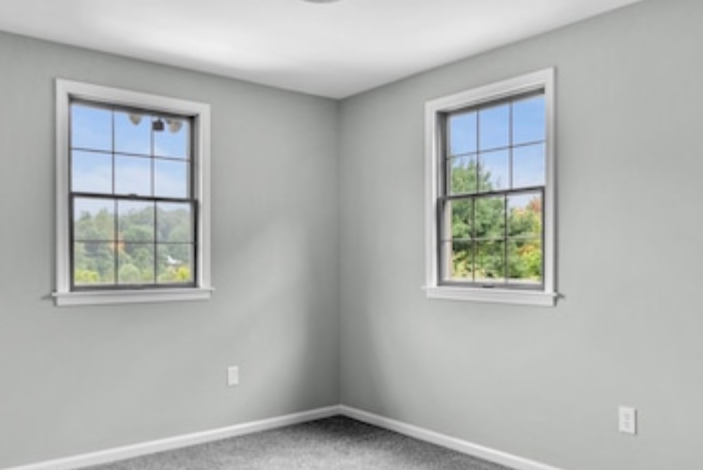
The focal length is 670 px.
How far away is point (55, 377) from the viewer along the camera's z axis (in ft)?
12.3

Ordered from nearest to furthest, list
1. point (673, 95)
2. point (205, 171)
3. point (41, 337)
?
point (673, 95) < point (41, 337) < point (205, 171)

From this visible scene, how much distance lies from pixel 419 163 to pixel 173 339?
1962mm

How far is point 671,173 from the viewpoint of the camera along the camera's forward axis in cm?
314

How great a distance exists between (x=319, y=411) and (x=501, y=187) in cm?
218

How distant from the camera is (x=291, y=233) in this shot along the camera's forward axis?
4.86 metres

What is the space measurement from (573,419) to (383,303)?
1.63 m

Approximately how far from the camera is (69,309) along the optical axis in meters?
3.83

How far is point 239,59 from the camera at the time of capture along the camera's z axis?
4.18 metres

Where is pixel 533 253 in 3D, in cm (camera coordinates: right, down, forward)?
(104, 11, 383)

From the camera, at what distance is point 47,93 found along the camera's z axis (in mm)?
3807

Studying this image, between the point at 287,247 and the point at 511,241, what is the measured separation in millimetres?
1660

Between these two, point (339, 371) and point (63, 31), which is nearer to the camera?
point (63, 31)

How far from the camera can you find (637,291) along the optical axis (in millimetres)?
3255

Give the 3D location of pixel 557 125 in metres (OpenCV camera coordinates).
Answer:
(1.11, -0.59, 3.65)

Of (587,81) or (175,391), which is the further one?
(175,391)

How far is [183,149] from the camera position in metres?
4.43

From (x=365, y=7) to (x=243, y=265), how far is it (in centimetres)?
199

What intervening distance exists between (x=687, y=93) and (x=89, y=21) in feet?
9.75

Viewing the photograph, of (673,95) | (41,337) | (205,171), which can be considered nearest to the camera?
(673,95)

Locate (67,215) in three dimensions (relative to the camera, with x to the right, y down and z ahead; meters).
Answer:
(-1.61, -0.11, 3.82)

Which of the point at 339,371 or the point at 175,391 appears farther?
the point at 339,371

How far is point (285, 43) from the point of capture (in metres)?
3.89
